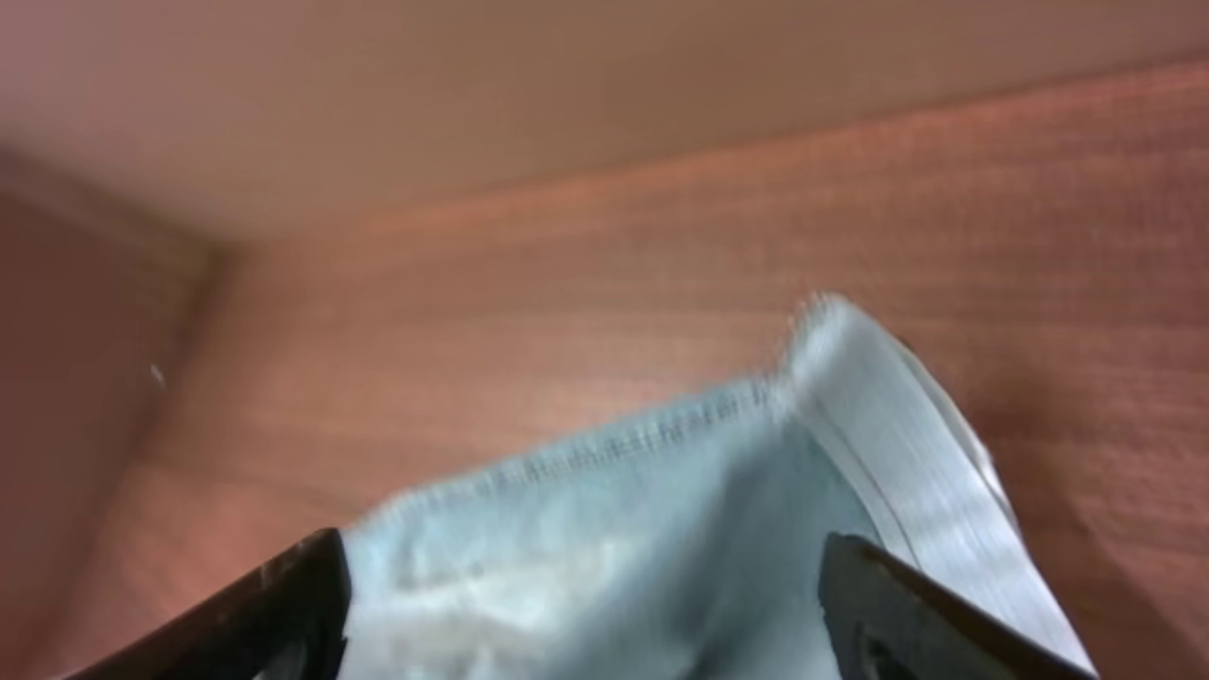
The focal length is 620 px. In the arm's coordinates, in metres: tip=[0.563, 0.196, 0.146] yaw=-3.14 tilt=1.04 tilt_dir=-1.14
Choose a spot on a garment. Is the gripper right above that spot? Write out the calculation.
Garment: pixel (607, 560)
Spot straight below the gripper: (858, 613)
Gap right in the image ≈ -0.105 m
Gap up in the image ≈ 0.025 m
Image right, in the arm's axes = (cos(yaw), sin(yaw)) = (cos(-3.14), sin(-3.14)) = (-1.000, -0.002)
Image up, in the arm's axes = (-sin(yaw), cos(yaw)) = (0.002, -1.000)
Move = gap right × image right + gap up × image up = -0.105 × (-1.000, -0.002) + 0.025 × (0.002, -1.000) = (0.105, -0.025) m
Target = tip + move = (0.563, 0.196) + (0.105, -0.025) = (0.668, 0.171) m
Distance to move = √(0.105² + (-0.025)²) = 0.108 m
Lined up (within 0.02 m)? 0.108 ≥ 0.02, so no
